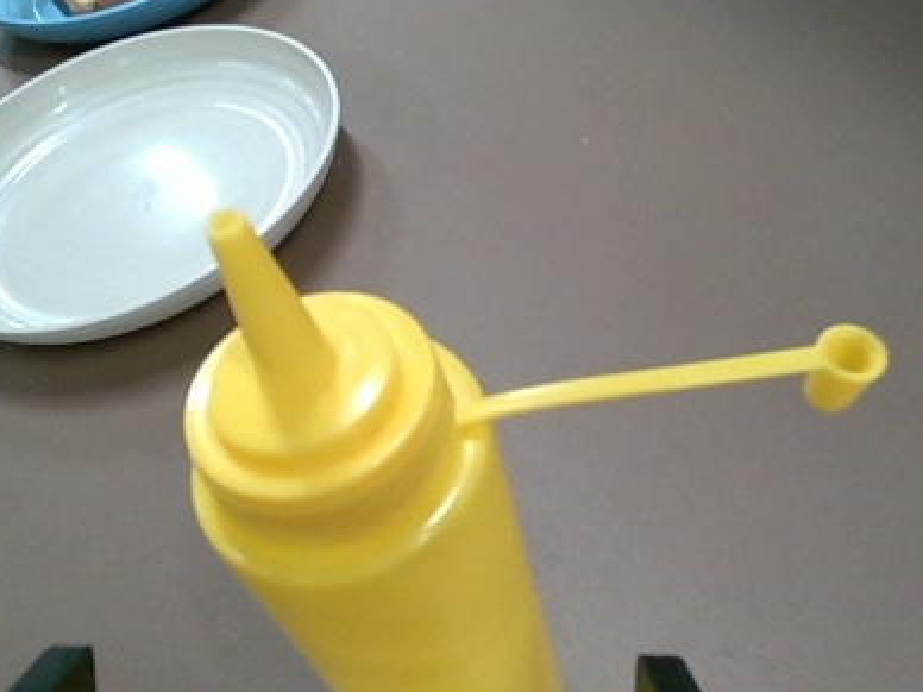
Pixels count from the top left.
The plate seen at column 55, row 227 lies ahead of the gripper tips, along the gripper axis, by 26 centimeters.
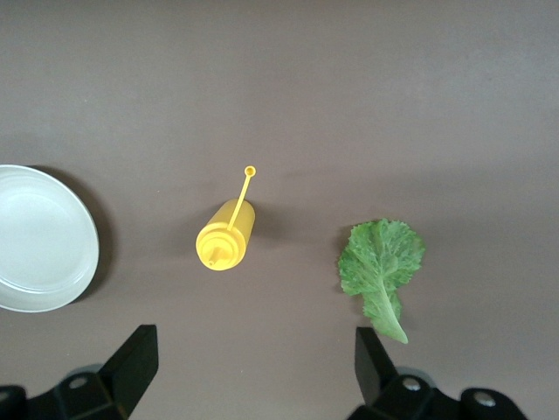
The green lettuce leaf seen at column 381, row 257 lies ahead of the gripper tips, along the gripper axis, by 29 centimeters.
